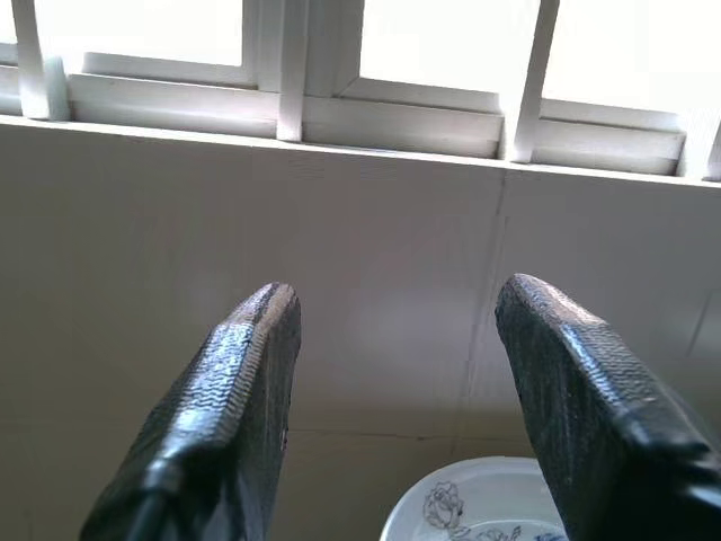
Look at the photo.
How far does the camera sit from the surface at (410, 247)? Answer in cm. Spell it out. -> Thirty-five centimetres.
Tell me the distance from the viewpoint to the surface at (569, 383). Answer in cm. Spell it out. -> Seven centimetres.
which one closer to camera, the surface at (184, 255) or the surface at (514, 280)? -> The surface at (514, 280).
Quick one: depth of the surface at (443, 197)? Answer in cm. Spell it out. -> Thirty-four centimetres.
